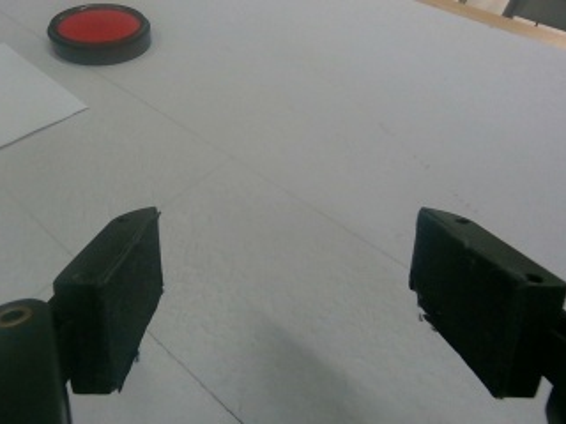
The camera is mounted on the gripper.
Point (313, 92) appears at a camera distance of 0.254 m.
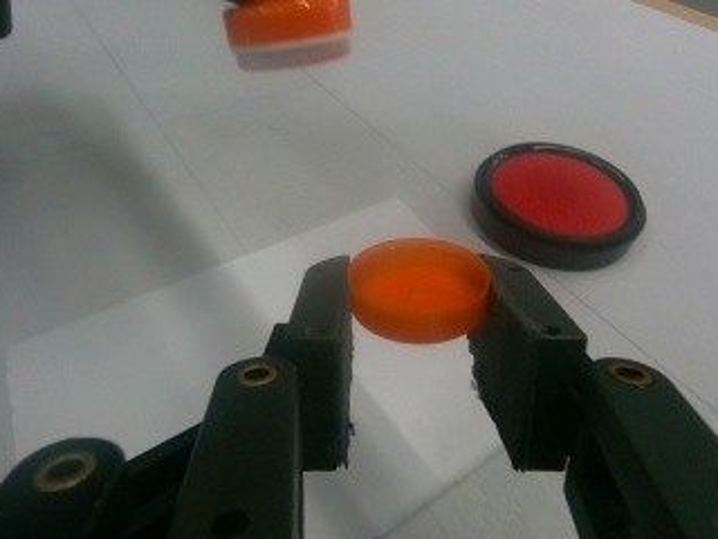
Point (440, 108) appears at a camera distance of 0.263 m.
